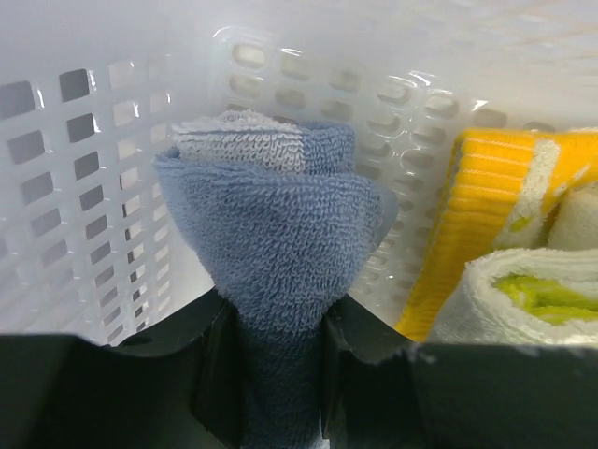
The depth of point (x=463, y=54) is 4.4 in.
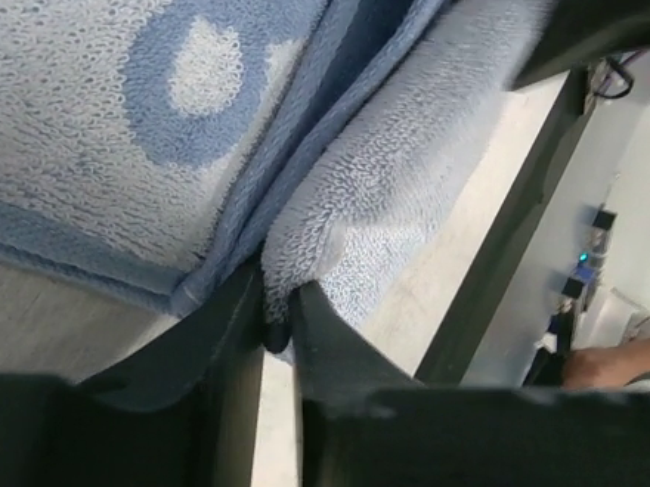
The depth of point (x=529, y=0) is 5.7 in.
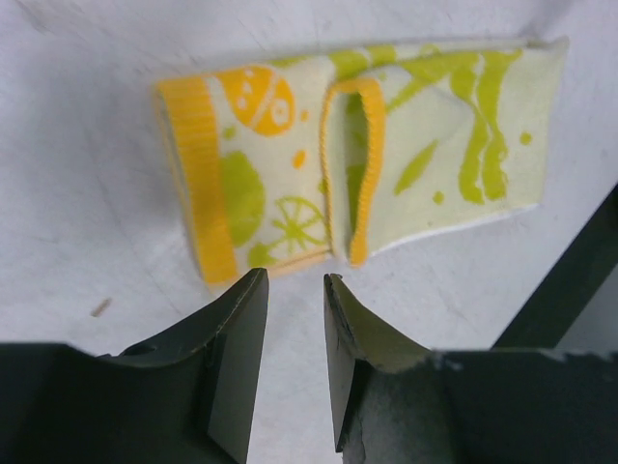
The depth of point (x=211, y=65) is 7.0 in.
